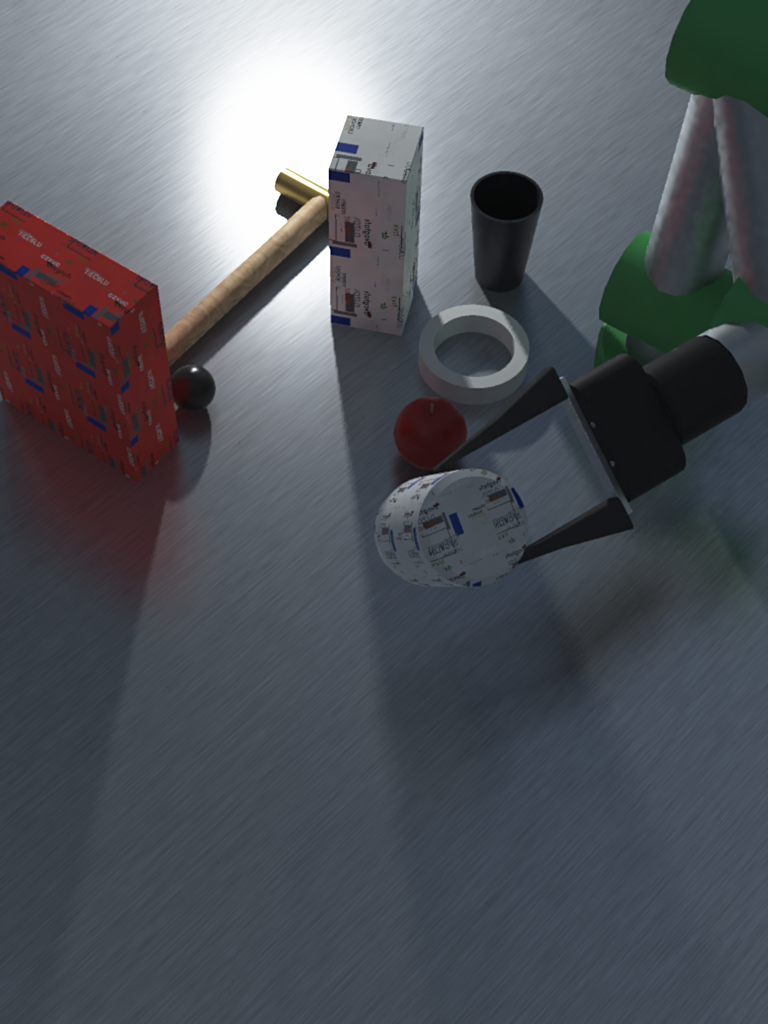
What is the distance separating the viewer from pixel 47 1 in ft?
6.197

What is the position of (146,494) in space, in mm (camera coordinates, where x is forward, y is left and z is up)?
(1497, 211, 16)

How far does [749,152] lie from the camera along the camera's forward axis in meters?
1.322

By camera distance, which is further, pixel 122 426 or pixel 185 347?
pixel 185 347

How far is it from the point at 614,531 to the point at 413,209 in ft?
1.255

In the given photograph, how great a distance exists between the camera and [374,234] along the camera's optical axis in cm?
150.6

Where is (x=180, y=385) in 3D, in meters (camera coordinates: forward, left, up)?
(1.521, 0.183, 0.114)

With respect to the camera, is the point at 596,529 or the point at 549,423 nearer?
the point at 596,529

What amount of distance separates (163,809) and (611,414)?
46.6 centimetres

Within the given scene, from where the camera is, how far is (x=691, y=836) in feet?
4.311

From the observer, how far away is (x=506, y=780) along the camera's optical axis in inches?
52.74

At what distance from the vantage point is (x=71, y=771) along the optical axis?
1339 mm

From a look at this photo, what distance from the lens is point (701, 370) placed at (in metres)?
1.327

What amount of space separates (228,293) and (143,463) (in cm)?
20.9

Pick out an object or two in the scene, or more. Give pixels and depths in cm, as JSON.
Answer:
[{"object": "ball", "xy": [193, 388], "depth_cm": 151.9}, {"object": "hammer", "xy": [255, 262], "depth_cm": 162.7}]

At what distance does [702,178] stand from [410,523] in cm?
39.7

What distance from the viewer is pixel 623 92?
181.4 centimetres

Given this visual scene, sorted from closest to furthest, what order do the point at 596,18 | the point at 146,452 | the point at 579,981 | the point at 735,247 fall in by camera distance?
the point at 579,981 < the point at 735,247 < the point at 146,452 < the point at 596,18
